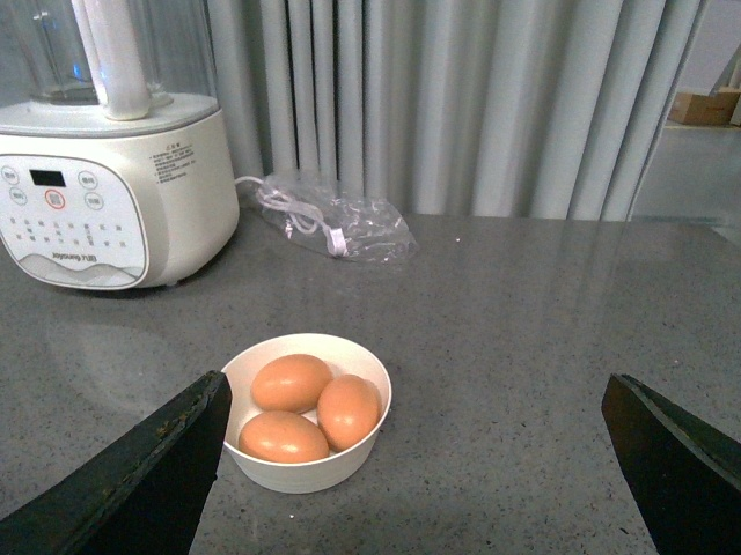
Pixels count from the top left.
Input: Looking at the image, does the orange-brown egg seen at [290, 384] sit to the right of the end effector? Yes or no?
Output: no
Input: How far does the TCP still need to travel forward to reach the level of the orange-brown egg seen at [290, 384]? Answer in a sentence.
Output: Depth-wise, along the approach, the orange-brown egg seen at [290, 384] lies in front of the fingers by 6.5 inches.
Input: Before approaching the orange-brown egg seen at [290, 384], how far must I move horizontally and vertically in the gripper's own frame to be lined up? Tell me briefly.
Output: Go 2.6 inches left and 6.0 inches down.
